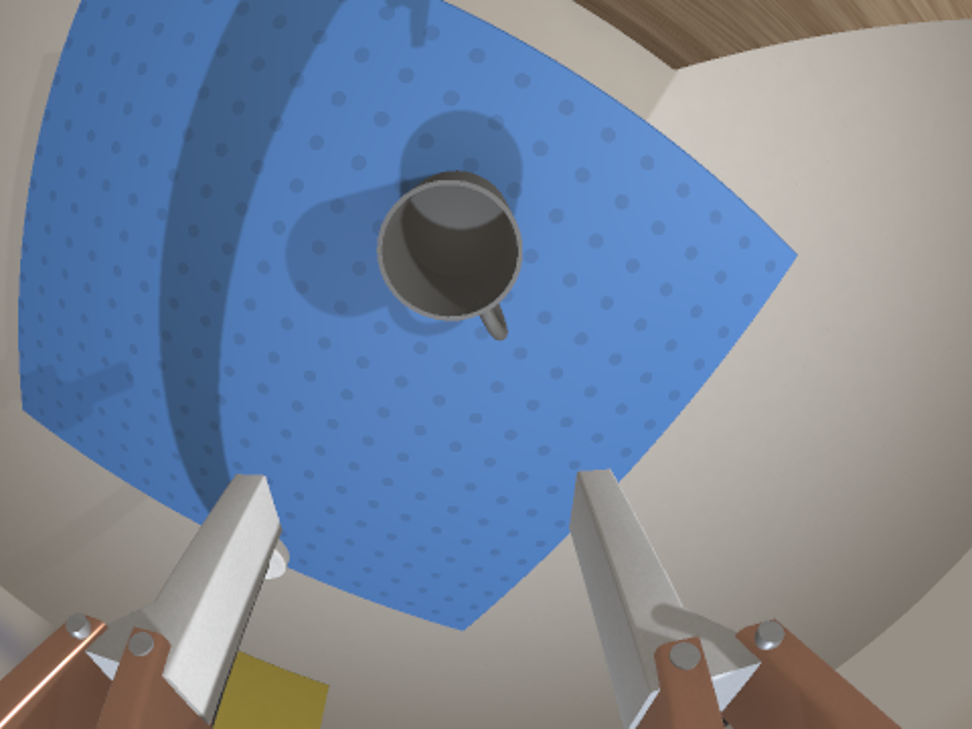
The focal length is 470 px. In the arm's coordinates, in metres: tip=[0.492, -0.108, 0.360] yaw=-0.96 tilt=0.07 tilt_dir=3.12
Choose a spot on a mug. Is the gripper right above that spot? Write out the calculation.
Mug: at (452, 250)
Going straight down, the gripper lands at: (459, 237)
Gap right in the picture: about -0.006 m
Gap up in the picture: about -0.010 m
Picture right, in the arm's axes = (cos(yaw), sin(yaw)) = (cos(-0.96), sin(-0.96)) = (0.574, -0.819)
Picture up, in the arm's axes = (-sin(yaw), cos(yaw)) = (0.819, 0.574)
Move = gap right * picture right + gap up * picture up = -0.006 * (0.574, -0.819) + (-0.010) * (0.819, 0.574) = (-0.012, -0.001) m
Target = tip + move = (0.492, -0.108) + (-0.012, -0.001) = (0.480, -0.109) m
Distance to move = sqrt((-0.012)^2 + (-0.001)^2) = 0.012 m
Lined up (within 0.02 m)? 0.012 < 0.02, so yes
